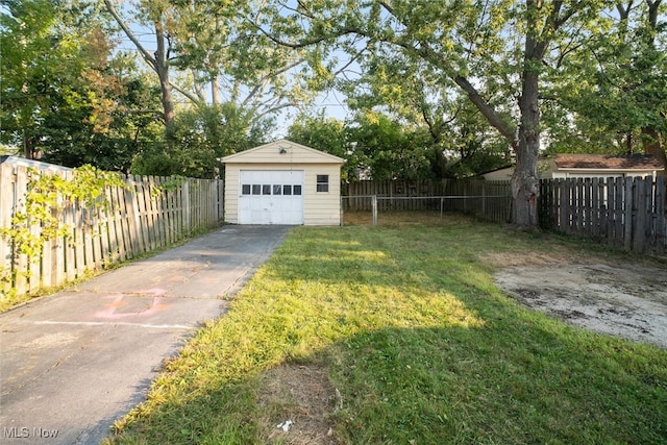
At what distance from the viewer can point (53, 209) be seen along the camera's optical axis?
171 inches

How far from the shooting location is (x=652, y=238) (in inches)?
266

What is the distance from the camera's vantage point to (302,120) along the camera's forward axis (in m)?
19.2

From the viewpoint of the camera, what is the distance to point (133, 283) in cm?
455

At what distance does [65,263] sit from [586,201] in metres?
11.2

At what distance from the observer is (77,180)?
4.73 m

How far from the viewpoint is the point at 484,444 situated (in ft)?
5.87

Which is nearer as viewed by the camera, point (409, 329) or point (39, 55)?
point (409, 329)

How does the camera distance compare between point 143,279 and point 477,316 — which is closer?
point 477,316

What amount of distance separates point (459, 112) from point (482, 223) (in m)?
6.43

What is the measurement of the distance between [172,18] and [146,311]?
16.9 meters

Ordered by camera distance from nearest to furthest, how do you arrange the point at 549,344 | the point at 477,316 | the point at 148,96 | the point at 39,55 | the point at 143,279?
the point at 549,344 < the point at 477,316 < the point at 143,279 < the point at 39,55 < the point at 148,96

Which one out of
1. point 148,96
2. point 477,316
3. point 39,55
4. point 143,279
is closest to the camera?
point 477,316

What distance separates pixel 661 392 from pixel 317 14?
11.2 metres

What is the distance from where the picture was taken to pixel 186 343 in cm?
283

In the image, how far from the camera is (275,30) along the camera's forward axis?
10430 millimetres

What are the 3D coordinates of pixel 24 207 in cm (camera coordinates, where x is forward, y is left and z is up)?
(387, 355, 17)

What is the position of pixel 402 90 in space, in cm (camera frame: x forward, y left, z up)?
(1037, -214, 408)

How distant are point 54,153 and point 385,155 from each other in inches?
582

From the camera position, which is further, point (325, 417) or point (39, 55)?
point (39, 55)

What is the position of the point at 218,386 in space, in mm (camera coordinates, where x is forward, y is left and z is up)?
(2223, 761, -1082)

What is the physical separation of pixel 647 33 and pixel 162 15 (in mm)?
18135

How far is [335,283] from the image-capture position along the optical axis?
4.63 metres
